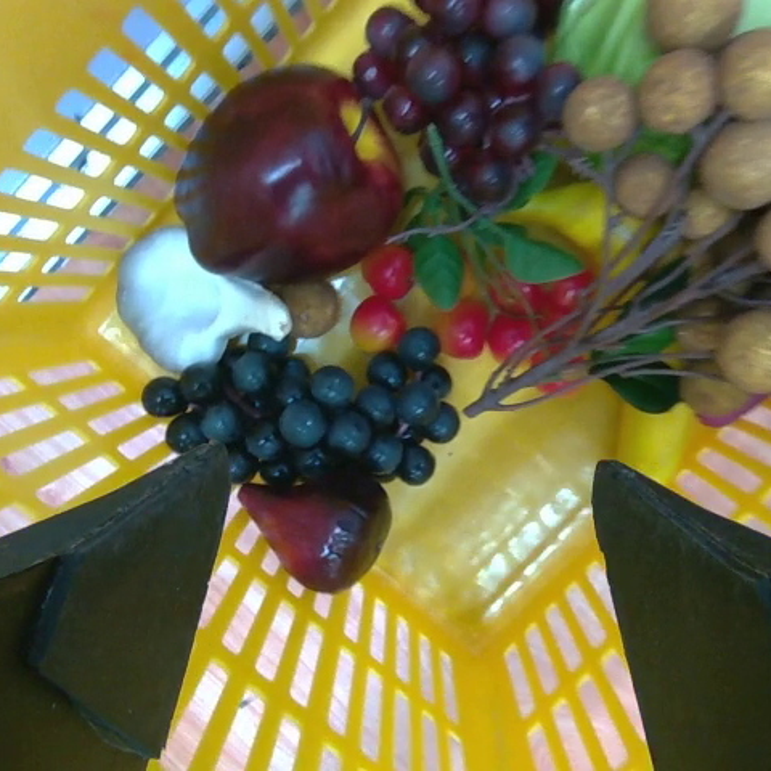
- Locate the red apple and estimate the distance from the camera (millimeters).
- 281,180, 214 mm
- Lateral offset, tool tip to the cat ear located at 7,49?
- I can't see the cat ear here.
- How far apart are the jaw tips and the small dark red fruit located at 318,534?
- approx 103 mm
